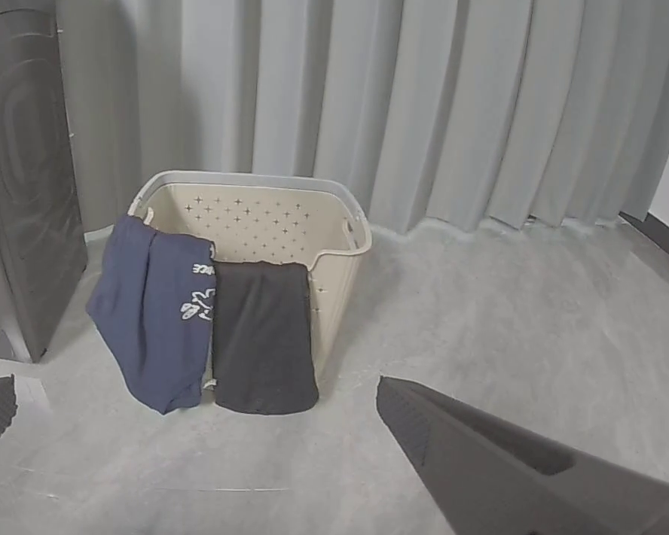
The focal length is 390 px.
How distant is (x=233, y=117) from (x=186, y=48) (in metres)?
0.229

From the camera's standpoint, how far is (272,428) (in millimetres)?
713

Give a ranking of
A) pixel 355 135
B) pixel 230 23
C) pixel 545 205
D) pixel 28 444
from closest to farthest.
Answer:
1. pixel 28 444
2. pixel 230 23
3. pixel 355 135
4. pixel 545 205

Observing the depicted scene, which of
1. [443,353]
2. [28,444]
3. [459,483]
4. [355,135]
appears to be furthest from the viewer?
[355,135]

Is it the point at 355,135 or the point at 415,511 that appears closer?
the point at 415,511

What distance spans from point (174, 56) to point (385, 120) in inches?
24.95

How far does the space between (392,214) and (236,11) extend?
782mm

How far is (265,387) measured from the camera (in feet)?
2.146

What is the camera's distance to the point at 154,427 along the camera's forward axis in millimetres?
646

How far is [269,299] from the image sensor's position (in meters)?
0.570

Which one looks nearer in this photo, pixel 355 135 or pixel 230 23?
pixel 230 23

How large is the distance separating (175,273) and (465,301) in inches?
33.47

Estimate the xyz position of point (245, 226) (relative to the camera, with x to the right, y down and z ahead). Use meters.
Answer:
(-0.178, -0.083, 0.795)

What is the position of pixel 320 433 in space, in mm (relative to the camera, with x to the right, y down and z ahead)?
(-13, 304, 727)

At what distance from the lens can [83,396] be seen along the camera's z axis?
25.21 inches

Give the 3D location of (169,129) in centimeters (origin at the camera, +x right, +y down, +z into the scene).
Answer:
(-43.2, -37.1, 94.3)

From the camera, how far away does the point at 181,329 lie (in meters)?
0.552

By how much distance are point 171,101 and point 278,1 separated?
38.7 cm

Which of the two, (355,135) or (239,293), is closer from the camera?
(239,293)

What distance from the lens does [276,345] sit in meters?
0.608

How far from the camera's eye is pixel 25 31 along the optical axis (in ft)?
1.452

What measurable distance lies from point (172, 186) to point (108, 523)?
60.8 cm

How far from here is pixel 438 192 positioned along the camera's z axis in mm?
1369
